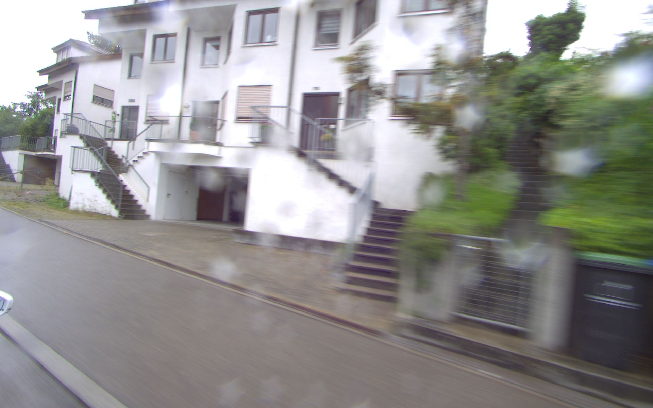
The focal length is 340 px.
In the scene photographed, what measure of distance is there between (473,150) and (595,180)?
7.23 ft

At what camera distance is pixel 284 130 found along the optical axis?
11.8 metres

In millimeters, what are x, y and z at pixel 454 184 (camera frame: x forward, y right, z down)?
(6816, 2577, -553)

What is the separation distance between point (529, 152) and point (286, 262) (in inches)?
290

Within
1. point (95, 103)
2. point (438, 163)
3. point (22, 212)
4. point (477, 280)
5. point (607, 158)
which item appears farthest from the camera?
point (95, 103)

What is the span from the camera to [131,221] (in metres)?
12.7

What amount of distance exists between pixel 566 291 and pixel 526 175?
4.36 meters

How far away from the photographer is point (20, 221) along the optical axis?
9597 mm

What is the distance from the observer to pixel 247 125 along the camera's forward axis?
12508 mm

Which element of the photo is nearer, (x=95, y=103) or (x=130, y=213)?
(x=130, y=213)

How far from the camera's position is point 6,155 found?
28167 mm

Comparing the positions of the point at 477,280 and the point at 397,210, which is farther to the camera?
the point at 397,210

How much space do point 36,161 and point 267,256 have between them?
30.9 meters

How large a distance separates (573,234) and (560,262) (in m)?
0.30

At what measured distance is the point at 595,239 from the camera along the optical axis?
3841mm

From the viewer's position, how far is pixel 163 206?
46.0 ft

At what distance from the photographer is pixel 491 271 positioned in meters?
4.64

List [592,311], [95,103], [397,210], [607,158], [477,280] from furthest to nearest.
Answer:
[95,103], [397,210], [607,158], [477,280], [592,311]

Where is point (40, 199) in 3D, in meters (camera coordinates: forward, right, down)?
(15.65, -13.38, -0.64)

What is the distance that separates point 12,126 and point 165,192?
30454 mm

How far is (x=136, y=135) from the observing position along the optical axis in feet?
52.1

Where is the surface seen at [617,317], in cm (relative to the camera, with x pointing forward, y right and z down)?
(316, 273, 94)

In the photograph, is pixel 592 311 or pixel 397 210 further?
pixel 397 210
